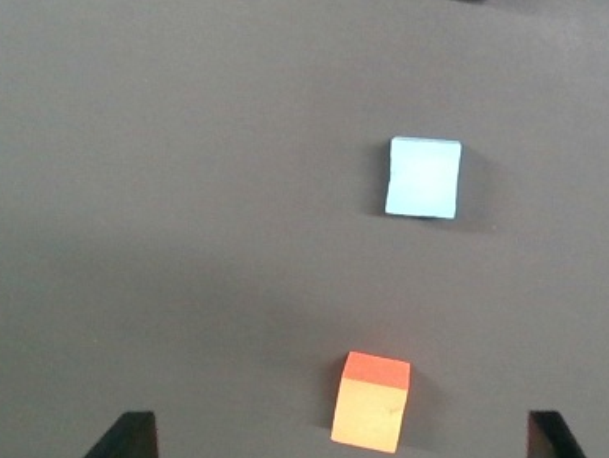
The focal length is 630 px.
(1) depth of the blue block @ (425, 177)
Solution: 527 millimetres
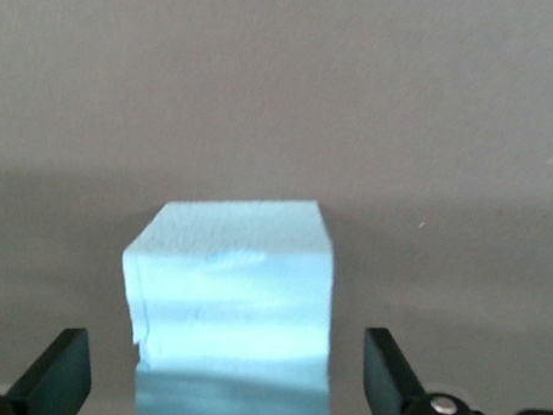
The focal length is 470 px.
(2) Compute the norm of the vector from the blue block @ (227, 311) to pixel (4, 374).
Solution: 131 millimetres
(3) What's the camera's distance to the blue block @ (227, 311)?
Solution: 132 millimetres
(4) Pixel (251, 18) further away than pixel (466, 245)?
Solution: no
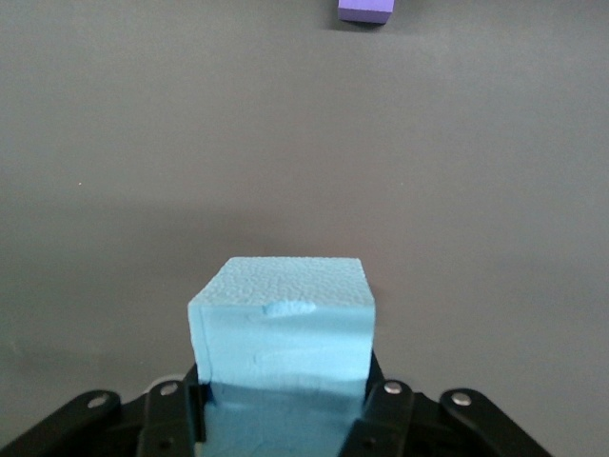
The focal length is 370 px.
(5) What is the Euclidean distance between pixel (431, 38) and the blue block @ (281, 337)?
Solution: 475 millimetres
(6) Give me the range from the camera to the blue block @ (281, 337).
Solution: 120 millimetres
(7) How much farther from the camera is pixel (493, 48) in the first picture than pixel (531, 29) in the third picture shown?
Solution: 93 millimetres
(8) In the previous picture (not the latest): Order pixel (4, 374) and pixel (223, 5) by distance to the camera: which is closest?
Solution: pixel (223, 5)
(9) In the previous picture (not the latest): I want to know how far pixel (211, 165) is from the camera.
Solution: 180 millimetres
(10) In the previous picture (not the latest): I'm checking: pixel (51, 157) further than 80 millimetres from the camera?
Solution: yes
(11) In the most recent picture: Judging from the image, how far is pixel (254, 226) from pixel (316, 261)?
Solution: 399 millimetres
